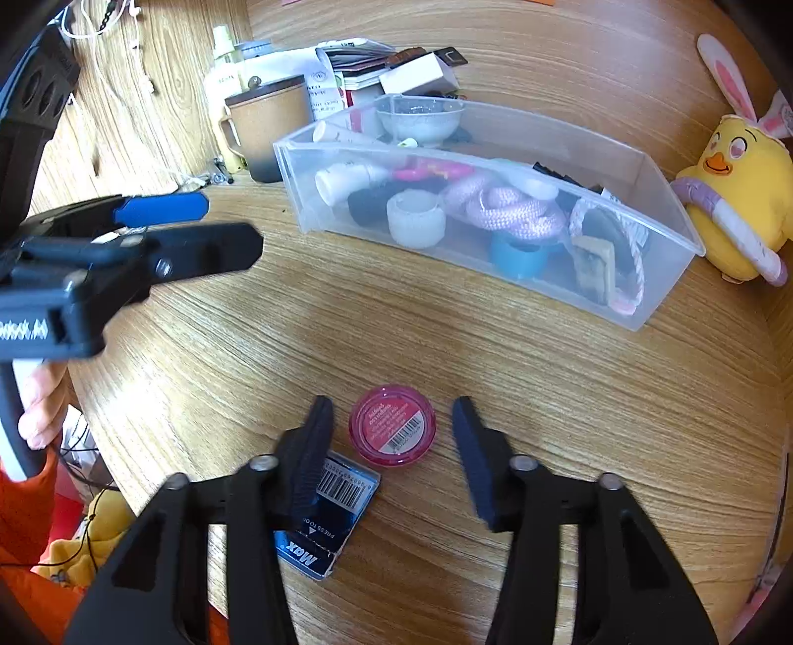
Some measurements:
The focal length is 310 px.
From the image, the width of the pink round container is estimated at 3.5 cm.
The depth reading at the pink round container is 12.1 cm.
